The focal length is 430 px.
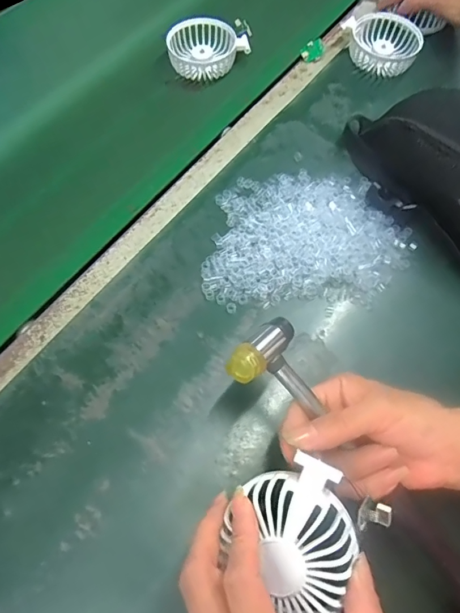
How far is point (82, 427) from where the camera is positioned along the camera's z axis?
0.36 metres

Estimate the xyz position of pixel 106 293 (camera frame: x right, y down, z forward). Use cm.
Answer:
(-11.9, -1.3, 41.4)

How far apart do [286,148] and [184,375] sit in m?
0.29

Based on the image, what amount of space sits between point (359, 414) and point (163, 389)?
0.17 metres

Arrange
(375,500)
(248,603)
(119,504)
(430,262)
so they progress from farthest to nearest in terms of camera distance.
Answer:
(430,262) > (119,504) > (375,500) > (248,603)

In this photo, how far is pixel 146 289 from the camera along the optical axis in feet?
1.37

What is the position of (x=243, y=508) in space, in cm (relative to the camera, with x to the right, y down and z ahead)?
(0.8, 12.1, 25.6)

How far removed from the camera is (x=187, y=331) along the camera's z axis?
1.309 ft

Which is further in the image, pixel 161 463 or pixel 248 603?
pixel 161 463

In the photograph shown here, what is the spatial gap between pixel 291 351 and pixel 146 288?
152mm

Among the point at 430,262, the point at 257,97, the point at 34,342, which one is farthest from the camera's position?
the point at 257,97

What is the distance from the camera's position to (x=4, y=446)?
0.35m

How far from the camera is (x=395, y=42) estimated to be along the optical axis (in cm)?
57.0

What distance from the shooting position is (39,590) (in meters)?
0.31

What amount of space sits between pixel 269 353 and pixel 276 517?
10.5 centimetres

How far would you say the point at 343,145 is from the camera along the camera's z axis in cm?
49.7

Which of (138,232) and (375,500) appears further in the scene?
(138,232)

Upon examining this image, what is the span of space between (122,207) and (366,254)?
268 millimetres

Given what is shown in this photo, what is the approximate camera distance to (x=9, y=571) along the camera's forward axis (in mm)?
313

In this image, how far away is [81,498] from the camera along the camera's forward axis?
0.34m

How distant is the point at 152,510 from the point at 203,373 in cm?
11.7

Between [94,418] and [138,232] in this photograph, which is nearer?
[94,418]

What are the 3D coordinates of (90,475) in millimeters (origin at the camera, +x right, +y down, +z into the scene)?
(-113, 136, 345)
